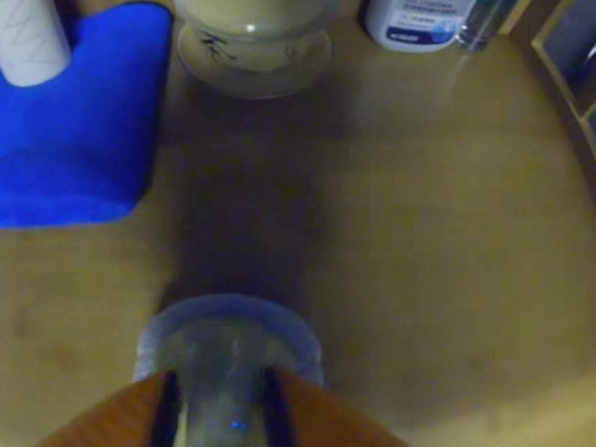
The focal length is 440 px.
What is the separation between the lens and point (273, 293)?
192 mm

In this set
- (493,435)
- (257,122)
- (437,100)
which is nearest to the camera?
(493,435)

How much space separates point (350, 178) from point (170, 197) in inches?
3.58

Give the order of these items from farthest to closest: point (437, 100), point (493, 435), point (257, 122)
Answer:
point (437, 100), point (257, 122), point (493, 435)

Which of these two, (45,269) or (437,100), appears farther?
(437,100)

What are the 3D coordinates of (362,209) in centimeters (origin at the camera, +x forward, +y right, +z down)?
(21.5, 3.2, -0.7)

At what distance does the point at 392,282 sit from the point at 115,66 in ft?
0.65

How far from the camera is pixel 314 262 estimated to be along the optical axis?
7.90 inches

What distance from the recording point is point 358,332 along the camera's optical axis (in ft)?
0.62

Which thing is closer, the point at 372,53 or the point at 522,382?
the point at 522,382

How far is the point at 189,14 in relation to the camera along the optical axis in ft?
0.60

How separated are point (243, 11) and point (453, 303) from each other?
0.615 ft

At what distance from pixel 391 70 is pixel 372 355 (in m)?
0.19

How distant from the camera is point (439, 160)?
23.4 cm

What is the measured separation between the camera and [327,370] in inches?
7.14

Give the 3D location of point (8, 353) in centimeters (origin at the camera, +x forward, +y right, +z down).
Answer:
(16.1, -13.1, 7.2)

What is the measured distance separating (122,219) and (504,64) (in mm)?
290

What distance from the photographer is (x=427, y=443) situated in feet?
0.56

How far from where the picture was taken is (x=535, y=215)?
22.8 centimetres

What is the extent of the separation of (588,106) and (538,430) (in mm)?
227

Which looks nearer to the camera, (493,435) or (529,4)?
(493,435)

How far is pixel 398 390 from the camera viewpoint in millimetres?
181

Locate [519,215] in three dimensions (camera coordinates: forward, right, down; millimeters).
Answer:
(226, 128, -4)
